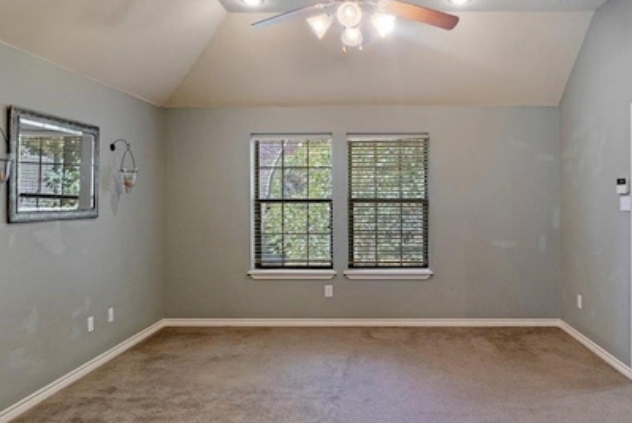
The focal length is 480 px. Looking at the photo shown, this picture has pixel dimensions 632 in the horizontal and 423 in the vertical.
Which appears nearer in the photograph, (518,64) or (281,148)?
(518,64)

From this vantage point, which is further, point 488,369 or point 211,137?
point 211,137

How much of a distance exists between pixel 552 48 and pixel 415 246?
2416mm

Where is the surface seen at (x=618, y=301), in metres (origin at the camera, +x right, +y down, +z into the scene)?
(2.41, 0.72, 3.54)

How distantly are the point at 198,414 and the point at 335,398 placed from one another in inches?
34.9

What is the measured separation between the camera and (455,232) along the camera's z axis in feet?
16.4

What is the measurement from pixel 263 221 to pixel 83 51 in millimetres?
2394

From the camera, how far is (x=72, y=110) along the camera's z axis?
3950mm

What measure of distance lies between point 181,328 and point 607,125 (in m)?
4.59

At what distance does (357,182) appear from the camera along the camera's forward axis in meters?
5.24

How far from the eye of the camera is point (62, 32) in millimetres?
3453

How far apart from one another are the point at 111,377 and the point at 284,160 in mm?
2613

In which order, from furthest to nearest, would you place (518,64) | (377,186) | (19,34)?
(377,186), (518,64), (19,34)

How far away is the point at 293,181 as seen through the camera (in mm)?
5362

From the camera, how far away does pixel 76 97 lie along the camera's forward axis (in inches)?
157

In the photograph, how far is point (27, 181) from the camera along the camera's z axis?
3.49 m

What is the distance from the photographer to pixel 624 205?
3378 millimetres

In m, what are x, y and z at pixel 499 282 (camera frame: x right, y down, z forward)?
(1.98, 0.76, 4.94)

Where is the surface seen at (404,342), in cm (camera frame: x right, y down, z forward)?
(86, 125, 452)

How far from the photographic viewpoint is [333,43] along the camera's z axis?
4.41m

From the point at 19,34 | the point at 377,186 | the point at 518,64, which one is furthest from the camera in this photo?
the point at 377,186

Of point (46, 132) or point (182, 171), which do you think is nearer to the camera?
point (46, 132)

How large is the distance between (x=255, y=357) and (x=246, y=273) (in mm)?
1223
